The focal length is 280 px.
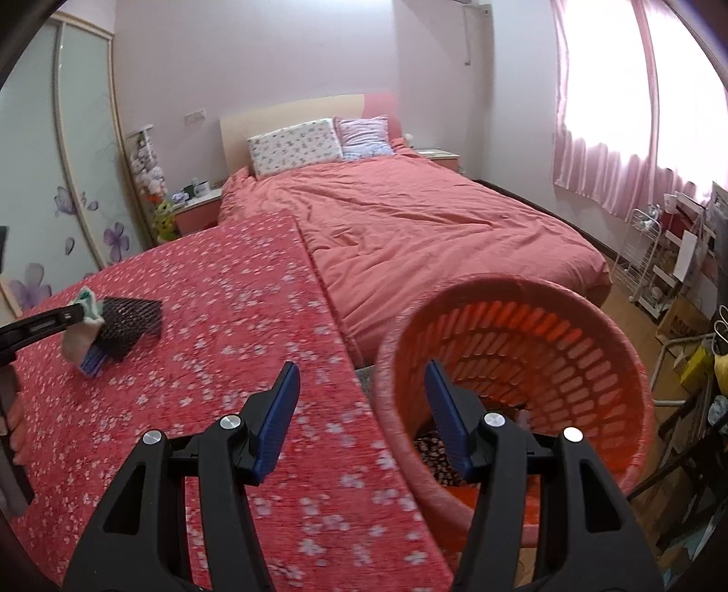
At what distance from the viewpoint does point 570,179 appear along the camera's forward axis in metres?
1.720

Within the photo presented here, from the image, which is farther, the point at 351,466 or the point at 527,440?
the point at 351,466

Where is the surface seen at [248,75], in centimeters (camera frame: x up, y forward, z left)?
(171.3, 153.8, 90.6)

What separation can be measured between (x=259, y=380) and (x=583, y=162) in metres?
2.533

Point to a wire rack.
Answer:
(646,254)

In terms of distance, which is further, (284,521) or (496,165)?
(496,165)

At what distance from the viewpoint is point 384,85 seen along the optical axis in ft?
6.390

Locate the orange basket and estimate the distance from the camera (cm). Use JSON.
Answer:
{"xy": [523, 364], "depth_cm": 33.6}

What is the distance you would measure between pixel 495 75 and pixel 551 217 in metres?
2.209

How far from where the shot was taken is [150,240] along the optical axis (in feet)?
6.229

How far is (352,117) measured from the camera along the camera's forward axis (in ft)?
6.428

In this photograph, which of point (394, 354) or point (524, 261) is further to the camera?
point (524, 261)

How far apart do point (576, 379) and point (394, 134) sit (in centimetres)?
239.1

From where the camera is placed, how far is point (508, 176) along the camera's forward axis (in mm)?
2443

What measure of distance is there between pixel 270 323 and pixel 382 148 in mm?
2118

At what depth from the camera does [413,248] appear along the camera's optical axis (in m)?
0.852

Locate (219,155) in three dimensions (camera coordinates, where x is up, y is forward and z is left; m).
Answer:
(1.124, 1.827, 1.162)

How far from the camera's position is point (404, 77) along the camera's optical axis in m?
1.943

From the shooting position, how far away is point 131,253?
156.1 centimetres

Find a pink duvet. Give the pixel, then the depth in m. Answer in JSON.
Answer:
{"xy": [432, 227], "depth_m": 0.968}
